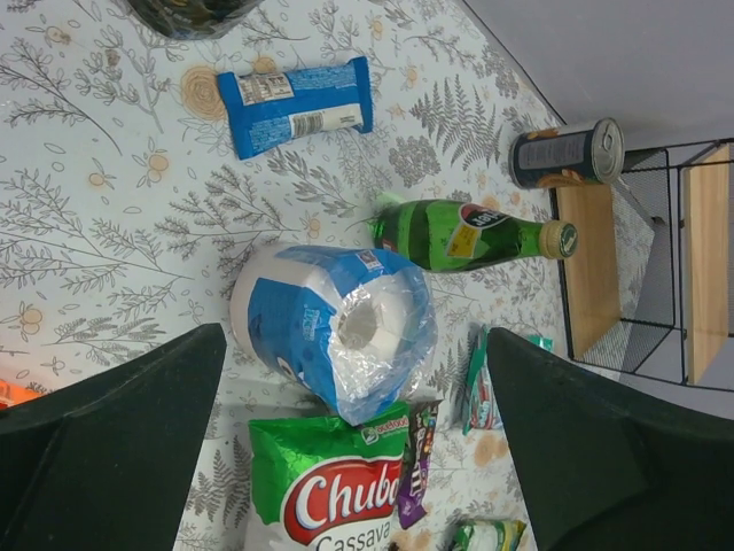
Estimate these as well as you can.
The range offset of the spot at pixel (468, 437) beyond the wrapped roll at (334, 327) is 298 millimeters.
Looking at the spot at pixel (390, 482) and the spot at pixel (145, 79), the one further back is the spot at pixel (390, 482).
The wrapped roll at (334, 327) lies at a distance from the spot at pixel (124, 181) of about 180 millimeters.
